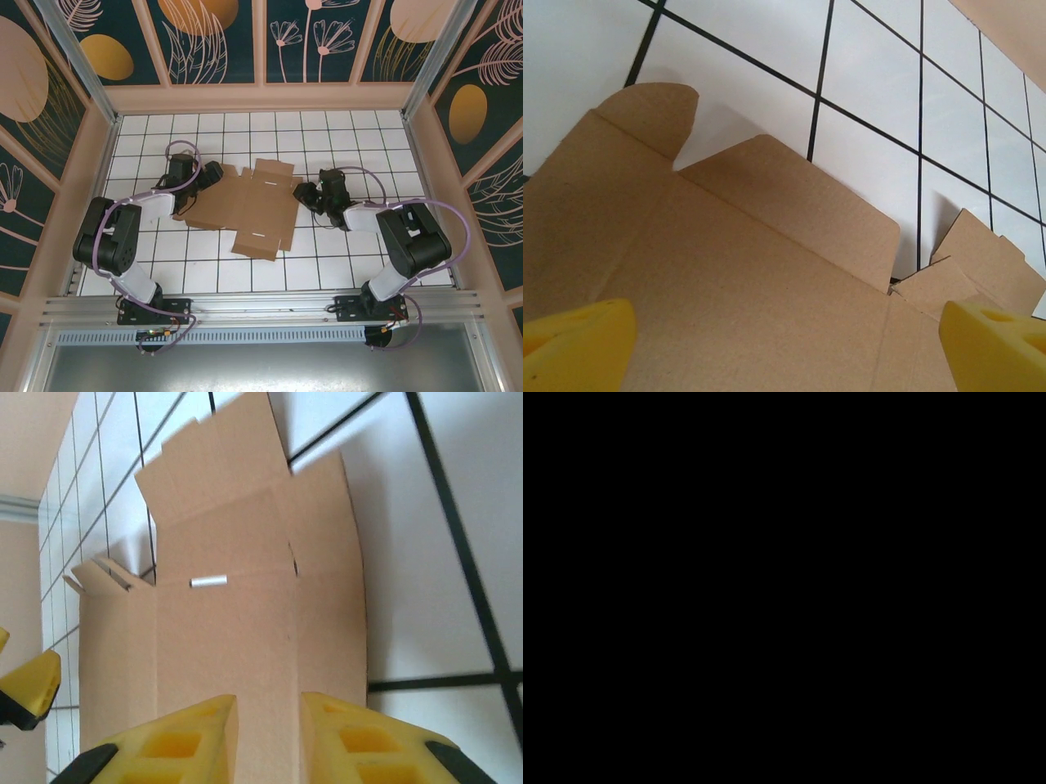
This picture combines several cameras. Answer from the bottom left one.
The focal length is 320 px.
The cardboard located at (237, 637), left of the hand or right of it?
Left
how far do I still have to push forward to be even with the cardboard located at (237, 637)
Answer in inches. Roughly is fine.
About 3 inches
